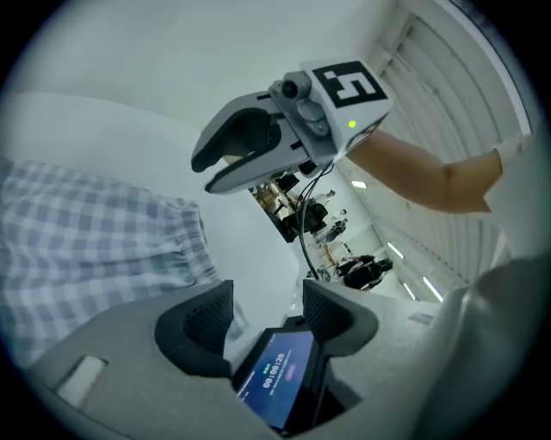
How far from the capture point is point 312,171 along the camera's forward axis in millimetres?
150

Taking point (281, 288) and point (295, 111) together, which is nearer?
point (295, 111)

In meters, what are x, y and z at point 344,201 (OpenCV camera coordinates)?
(2.525, -0.616, 4.285)

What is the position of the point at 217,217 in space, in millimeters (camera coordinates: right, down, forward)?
(-100, -2, 220)

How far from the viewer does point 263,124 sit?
0.131 meters

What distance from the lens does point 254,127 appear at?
135mm

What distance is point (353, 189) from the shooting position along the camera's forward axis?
4303mm

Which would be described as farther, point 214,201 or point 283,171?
point 214,201

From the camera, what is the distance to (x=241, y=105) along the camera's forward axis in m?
0.120

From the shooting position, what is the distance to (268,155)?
0.402 feet

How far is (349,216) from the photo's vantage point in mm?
4286

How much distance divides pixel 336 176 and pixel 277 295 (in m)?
4.934

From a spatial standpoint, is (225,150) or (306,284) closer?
(306,284)

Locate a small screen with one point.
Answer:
(277, 375)

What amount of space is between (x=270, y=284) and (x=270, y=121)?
24.6 centimetres

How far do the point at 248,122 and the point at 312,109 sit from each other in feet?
0.240

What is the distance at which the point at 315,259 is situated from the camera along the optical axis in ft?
11.787

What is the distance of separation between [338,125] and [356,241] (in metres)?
5.241
